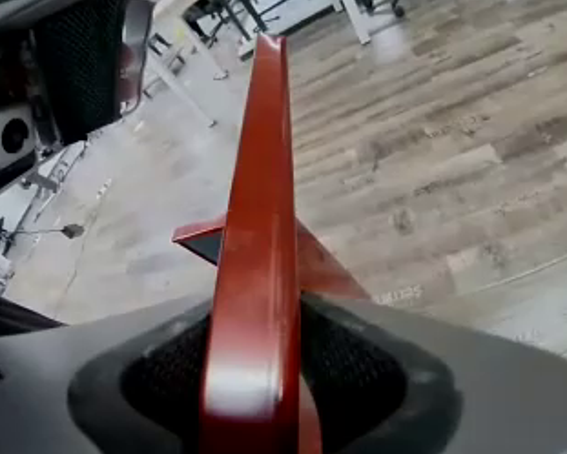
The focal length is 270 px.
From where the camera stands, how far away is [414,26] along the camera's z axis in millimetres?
1125

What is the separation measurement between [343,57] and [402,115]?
63.7cm

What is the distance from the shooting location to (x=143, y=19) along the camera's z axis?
102 mm

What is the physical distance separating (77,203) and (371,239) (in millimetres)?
2995

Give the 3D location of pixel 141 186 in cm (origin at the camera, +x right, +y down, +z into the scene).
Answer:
(-102.0, -25.6, 183.4)

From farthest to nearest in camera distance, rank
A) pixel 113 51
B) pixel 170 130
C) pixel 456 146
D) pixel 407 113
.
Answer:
1. pixel 170 130
2. pixel 407 113
3. pixel 456 146
4. pixel 113 51

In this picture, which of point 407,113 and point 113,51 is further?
point 407,113

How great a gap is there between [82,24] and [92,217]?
2521 mm

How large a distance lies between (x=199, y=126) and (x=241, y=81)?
0.475 metres

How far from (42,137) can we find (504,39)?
57.06 inches

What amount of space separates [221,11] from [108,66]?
3.833m

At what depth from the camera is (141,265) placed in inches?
54.33

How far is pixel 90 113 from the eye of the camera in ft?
0.395

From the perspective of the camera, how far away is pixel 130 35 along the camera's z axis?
101 mm

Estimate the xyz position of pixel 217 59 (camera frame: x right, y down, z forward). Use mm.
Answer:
(-675, -1692, 2427)

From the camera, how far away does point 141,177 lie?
1912 mm

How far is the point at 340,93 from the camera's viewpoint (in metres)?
1.184

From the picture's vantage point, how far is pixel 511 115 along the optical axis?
706 millimetres

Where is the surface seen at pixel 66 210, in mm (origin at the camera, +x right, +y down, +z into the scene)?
(-2433, -73, 2644)

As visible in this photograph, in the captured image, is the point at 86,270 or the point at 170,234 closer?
the point at 170,234

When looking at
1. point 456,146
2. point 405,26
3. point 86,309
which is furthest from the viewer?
point 86,309

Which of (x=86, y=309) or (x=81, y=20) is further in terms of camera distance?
(x=86, y=309)

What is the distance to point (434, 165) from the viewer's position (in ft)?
2.632
